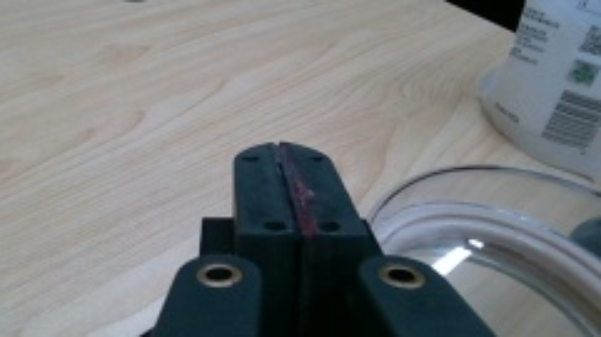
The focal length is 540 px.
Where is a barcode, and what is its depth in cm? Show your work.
Location: (579, 116)
Endpoints: (565, 143), (587, 98)
Size in pixels = sqrt((587 - 565)^2 + (143 - 98)^2) = 50 px
Actual size: about 2.7 cm
Depth = focal length * actual size / size in pixels = 540 * 2.7 / 50 = 29.2 cm
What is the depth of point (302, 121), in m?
0.331
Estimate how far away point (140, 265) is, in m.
0.235
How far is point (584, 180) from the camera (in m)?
0.319
